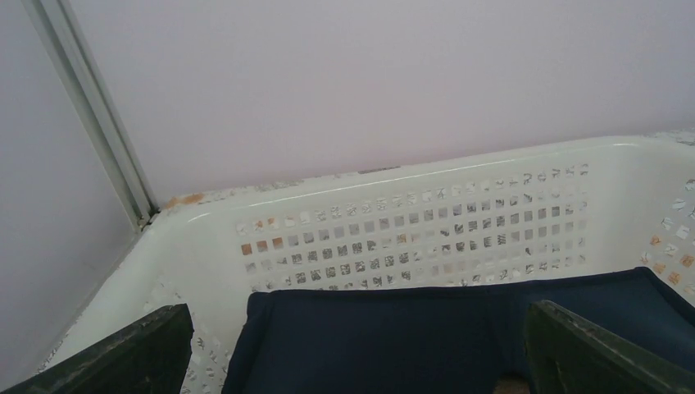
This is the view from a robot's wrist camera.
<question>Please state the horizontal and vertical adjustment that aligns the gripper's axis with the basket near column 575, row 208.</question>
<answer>0.161 meters right, 0.045 meters down</answer>
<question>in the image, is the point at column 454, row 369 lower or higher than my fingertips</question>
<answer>lower</answer>
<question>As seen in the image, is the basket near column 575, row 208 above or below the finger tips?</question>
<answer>above</answer>
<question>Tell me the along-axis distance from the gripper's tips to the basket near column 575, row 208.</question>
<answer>0.159 meters</answer>
